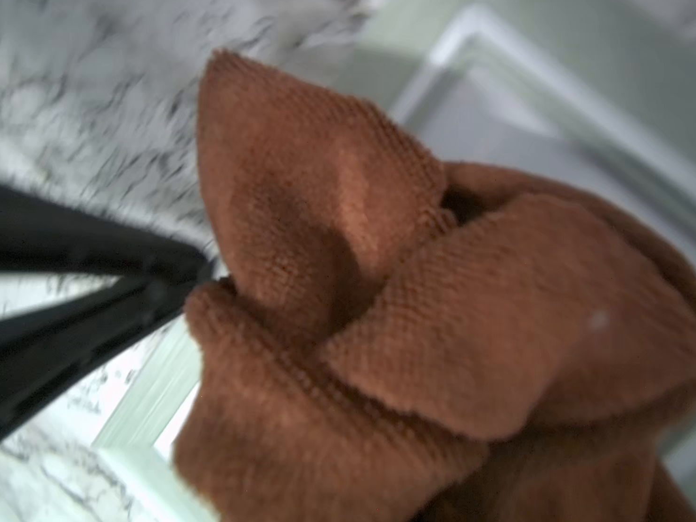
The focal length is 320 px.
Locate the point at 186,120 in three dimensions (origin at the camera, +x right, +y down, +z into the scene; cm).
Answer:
(-6.2, -5.0, 12.1)

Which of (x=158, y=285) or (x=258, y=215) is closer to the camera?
(x=258, y=215)

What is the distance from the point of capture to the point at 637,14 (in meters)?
0.081

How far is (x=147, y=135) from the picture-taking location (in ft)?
0.414

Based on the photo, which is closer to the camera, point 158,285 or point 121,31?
point 158,285

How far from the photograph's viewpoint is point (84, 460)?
15.0 cm

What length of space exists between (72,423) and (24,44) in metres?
0.157

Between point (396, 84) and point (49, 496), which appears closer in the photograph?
point (396, 84)

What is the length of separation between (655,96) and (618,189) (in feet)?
0.080

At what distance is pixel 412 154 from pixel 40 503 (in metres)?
0.227

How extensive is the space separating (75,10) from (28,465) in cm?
19.4

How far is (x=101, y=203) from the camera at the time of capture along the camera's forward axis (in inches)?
5.32

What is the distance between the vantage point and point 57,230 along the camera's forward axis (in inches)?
2.57

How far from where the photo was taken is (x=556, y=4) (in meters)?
0.085

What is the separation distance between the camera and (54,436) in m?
0.154

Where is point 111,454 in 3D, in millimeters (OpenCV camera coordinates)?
(-96, 73, 135)

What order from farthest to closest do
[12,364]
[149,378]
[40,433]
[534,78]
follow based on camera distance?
[40,433] > [149,378] > [534,78] > [12,364]

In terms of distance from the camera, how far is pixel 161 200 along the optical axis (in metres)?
0.127

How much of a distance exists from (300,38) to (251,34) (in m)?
0.019

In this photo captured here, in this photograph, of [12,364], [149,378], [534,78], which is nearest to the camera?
[12,364]

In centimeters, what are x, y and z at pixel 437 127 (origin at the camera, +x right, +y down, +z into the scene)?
(2.8, -3.9, 9.7)

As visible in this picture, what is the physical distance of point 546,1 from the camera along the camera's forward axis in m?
0.086

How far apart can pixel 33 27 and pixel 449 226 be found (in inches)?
7.49
